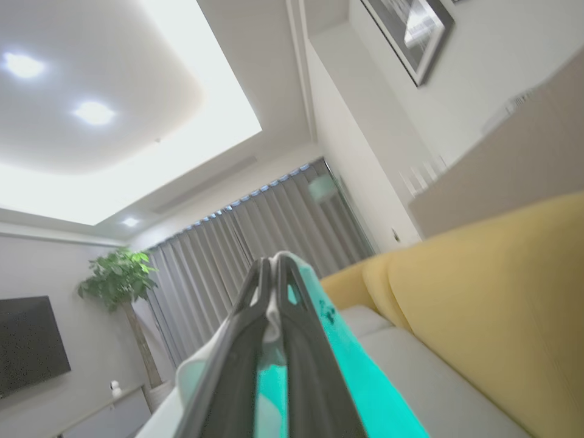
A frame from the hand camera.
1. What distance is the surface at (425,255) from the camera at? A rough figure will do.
3 feet.
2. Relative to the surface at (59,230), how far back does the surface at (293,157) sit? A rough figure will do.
3 feet.
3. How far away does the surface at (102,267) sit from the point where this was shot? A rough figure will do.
10 feet.
